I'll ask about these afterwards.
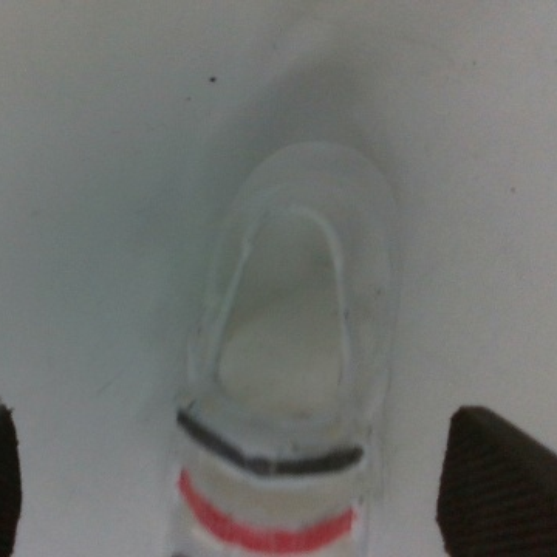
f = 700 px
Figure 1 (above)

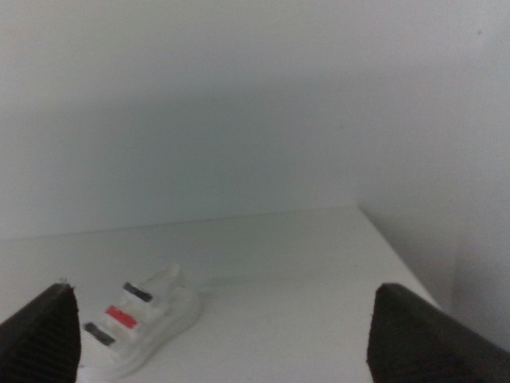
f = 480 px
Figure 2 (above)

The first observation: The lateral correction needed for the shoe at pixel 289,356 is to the right.
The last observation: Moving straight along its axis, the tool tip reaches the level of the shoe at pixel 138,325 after 24.7 cm.
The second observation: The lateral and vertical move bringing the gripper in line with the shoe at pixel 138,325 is 5.8 cm left and 17.5 cm down.
